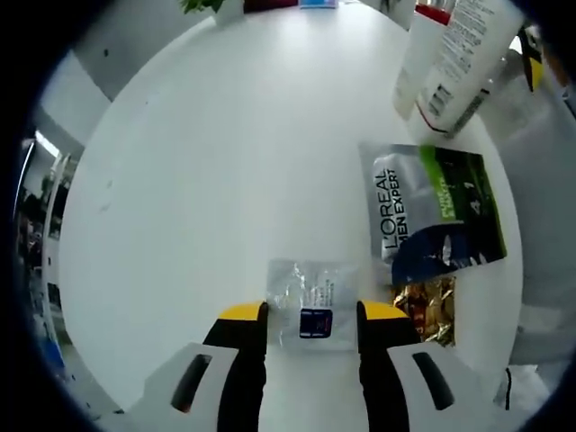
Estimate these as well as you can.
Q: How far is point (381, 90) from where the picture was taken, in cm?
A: 17.5 cm, roughly.
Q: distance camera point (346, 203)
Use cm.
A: About 14.2 cm.
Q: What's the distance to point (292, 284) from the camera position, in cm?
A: Estimated at 12.8 cm.
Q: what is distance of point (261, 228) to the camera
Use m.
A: About 0.143 m.
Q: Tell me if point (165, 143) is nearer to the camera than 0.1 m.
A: No.
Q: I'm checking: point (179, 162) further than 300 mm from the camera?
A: No.
